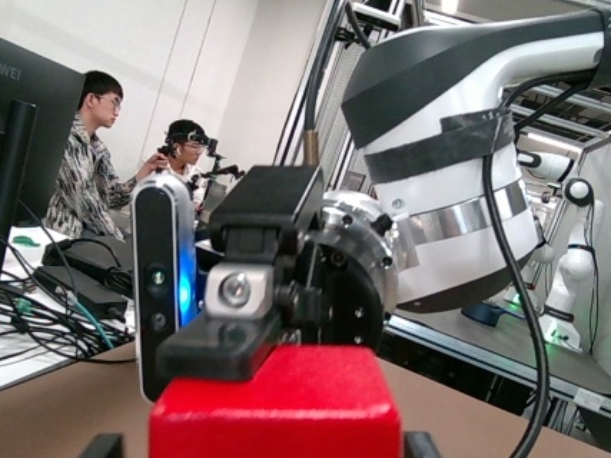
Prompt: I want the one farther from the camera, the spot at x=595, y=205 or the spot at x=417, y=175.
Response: spot at x=595, y=205

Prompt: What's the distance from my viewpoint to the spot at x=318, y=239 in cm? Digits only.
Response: 26.9

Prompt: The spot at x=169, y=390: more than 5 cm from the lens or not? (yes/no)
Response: Yes.

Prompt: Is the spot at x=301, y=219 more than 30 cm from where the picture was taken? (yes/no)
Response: No.

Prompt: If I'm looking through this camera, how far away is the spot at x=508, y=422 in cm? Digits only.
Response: 118.9

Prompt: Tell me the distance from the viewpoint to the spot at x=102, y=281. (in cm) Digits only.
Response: 111.3

